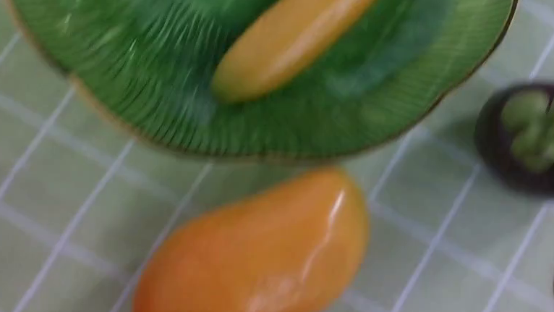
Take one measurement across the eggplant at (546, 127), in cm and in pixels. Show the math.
Actual span ≈ 5.3 cm
Edges: (540, 195), (550, 83)
Apparent span = sqrt((550 - 540)^2 + (195 - 83)^2) = 112 px
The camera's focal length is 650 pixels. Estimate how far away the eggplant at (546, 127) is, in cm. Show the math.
Depth = focal length * actual span / apparent span = 650 * 5.3 / 112 = 30.8 cm
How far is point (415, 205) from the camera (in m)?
0.34
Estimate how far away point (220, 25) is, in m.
0.35
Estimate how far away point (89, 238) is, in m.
0.33
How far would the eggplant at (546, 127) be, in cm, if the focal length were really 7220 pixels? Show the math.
Depth = focal length * actual span / apparent span = 7220 * 5.3 / 112 = 341.7 cm
